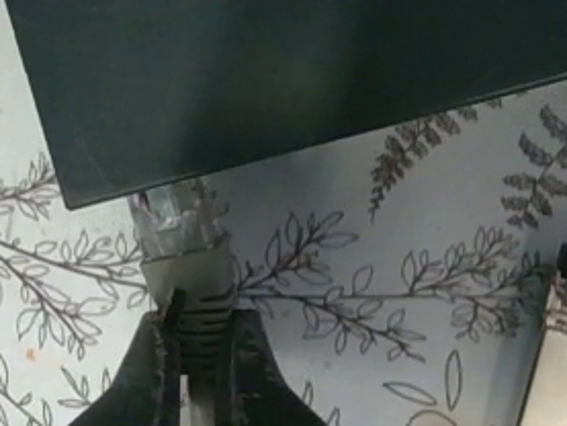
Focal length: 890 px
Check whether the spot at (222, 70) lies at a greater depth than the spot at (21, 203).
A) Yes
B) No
B

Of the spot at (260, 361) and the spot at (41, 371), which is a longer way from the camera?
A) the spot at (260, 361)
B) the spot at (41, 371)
B

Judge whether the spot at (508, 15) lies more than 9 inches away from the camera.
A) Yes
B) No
B

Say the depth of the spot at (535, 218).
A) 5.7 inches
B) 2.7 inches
A

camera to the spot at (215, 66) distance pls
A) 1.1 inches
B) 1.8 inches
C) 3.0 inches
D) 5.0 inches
D

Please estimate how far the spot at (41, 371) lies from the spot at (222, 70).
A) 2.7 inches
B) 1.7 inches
A

